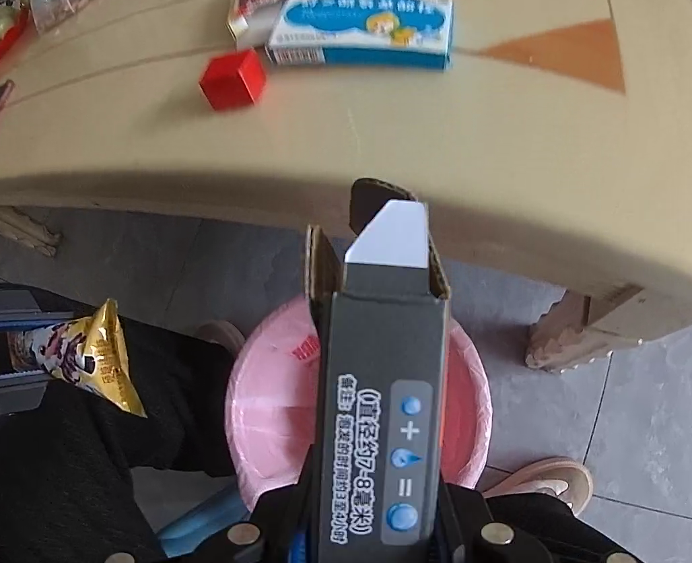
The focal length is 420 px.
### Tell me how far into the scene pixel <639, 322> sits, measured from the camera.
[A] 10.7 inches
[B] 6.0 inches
A

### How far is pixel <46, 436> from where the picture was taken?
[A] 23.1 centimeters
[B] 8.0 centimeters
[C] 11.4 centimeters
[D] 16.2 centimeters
A

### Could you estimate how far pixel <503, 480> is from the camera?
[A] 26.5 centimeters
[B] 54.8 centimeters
B

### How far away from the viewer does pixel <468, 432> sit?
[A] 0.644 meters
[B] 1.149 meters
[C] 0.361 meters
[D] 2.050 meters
C

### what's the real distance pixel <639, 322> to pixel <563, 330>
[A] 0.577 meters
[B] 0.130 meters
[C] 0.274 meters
B

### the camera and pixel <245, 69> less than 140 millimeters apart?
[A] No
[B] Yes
A

